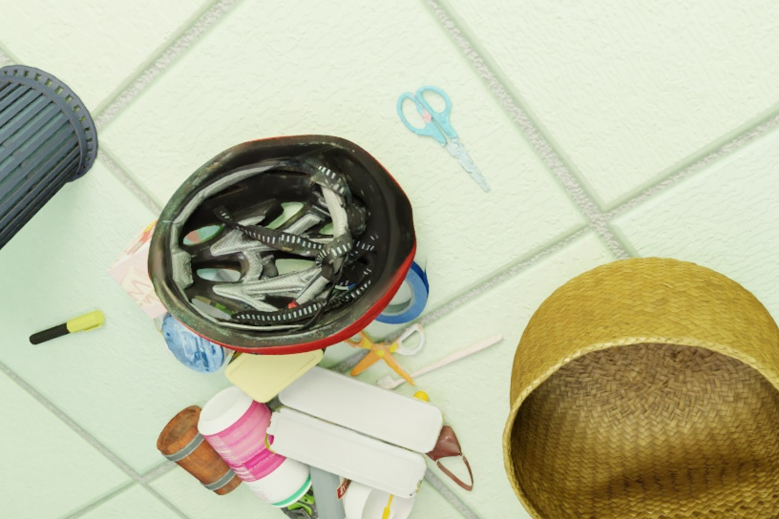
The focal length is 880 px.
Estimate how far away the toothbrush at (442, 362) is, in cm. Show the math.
Opposite edges: (380, 386), (500, 335)
Actual size across the line of sight ≈ 15.8 cm
Apparent size = √((500 − 380)² + (386 − 335)²) = 130 px
Depth = focal length × actual size / apparent size = 880 × 15.8 / 130 = 107.0 cm
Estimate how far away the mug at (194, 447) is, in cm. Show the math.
Opposite edges: (179, 411), (225, 494)
Actual size across the line of sight ≈ 13.2 cm
Apparent size = √((225 − 179)² + (494 − 411)²) = 95 px
Depth = focal length × actual size / apparent size = 880 × 13.2 / 95 = 122.3 cm
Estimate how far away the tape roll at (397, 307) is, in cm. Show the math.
Opposite edges: (418, 263), (381, 322)
Actual size across the line of sight ≈ 8.1 cm
Apparent size = √((418 − 381)² + (322 − 263)²) = 70 px
Depth = focal length × actual size / apparent size = 880 × 8.1 / 70 = 101.8 cm
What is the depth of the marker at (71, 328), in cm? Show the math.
Opposite edges: (29, 341), (104, 316)
Actual size across the line of sight ≈ 10.5 cm
Apparent size = √((104 − 29)² + (341 − 316)²) = 79 px
Depth = focal length × actual size / apparent size = 880 × 10.5 / 79 = 117.0 cm
